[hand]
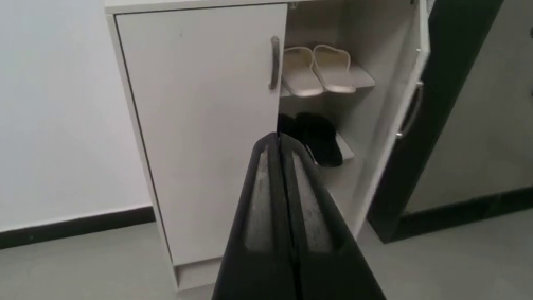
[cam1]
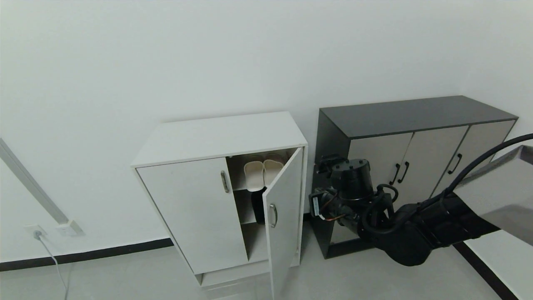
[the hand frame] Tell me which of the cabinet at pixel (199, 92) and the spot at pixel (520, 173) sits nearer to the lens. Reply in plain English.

The cabinet at pixel (199, 92), it seems.

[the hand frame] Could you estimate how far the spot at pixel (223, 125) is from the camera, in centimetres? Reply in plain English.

58.1 centimetres or so.

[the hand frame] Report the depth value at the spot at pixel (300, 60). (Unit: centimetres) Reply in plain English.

Depth: 71.9 centimetres.

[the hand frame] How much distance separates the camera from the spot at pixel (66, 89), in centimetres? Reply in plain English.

73.0 centimetres, roughly.

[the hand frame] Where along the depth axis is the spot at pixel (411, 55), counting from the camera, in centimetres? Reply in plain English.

Roughly 60.4 centimetres.

